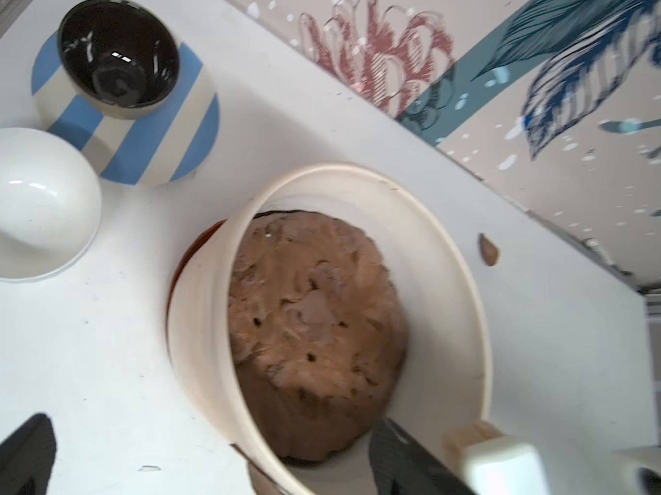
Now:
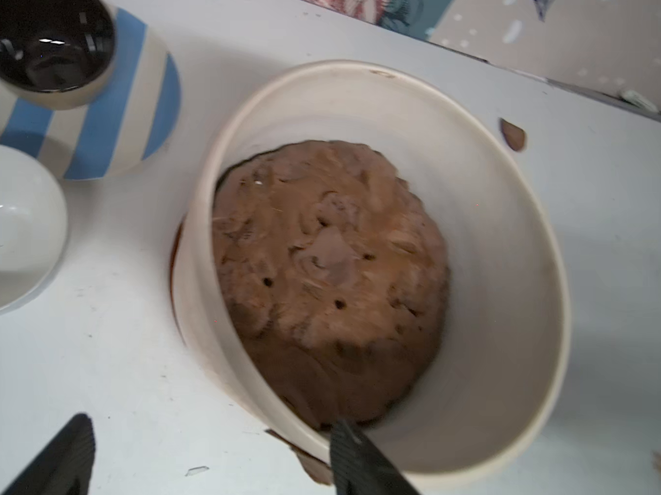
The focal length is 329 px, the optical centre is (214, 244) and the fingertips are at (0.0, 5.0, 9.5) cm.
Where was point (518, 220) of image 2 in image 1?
[467, 332]
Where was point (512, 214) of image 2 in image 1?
[463, 325]
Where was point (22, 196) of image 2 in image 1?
[63, 183]
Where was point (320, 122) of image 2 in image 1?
[331, 203]
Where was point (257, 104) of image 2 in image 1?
[289, 181]
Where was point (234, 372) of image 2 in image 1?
[221, 389]
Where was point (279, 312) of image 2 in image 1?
[260, 350]
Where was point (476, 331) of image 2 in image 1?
[415, 412]
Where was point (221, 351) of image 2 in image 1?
[214, 369]
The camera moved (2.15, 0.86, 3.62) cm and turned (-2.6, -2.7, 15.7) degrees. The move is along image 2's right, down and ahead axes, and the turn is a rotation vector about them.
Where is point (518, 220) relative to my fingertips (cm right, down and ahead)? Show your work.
Same point in image 1: (467, 332)
Lens distortion: small, but non-square pixels can throw off triangulation
Depth ~ 19.5 cm
Right of the camera = (x - centre x) * depth / focal length = (518 - 214) * 19.5 / 329 = 18.0 cm
Down from the camera = (y - centre y) * depth / focal length = (220 - 244) * 19.5 / 329 = -1.4 cm
Offset = (right, down, depth) - fingertips = (18.0, -1.4, 19.5) - (0.0, 5.0, 9.5) = (18.0, -6.4, 10.0) cm
Between the fingers? no
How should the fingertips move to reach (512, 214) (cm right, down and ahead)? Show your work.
Same point in image 1: (463, 325)
Lens distortion: small, but non-square pixels can throw off triangulation
Depth ~ 19.7 cm
Right of the camera = (x - centre x) * depth / focal length = (512 - 214) * 19.7 / 329 = 17.8 cm
Down from the camera = (y - centre y) * depth / focal length = (214 - 244) * 19.7 / 329 = -1.8 cm
Offset = (right, down, depth) - fingertips = (17.8, -1.8, 19.7) - (0.0, 5.0, 9.5) = (17.8, -6.8, 10.2) cm
Between the fingers? no
